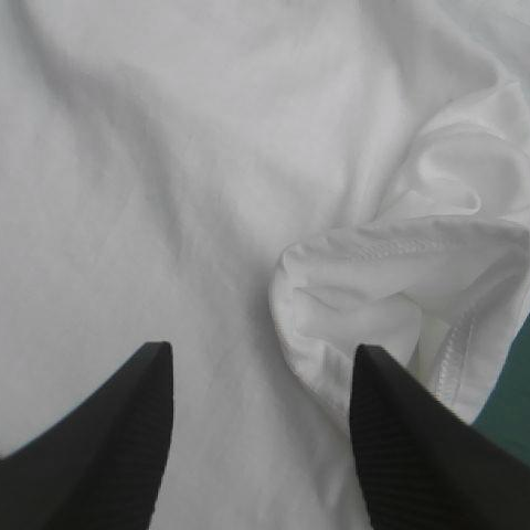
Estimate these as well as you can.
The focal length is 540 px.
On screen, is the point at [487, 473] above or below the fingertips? The point at [487, 473] appears below the fingertips in the picture.
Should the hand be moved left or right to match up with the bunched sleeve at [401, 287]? Right, as far as I can tell.
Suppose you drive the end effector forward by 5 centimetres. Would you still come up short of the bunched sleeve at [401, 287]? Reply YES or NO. YES.
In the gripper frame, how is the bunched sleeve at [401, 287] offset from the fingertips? You'd move 5.9 centimetres right, 2.6 centimetres down and 10.2 centimetres forward.
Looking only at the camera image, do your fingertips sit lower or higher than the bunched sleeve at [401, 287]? In the camera image, the fingertips appear lower than the bunched sleeve at [401, 287].
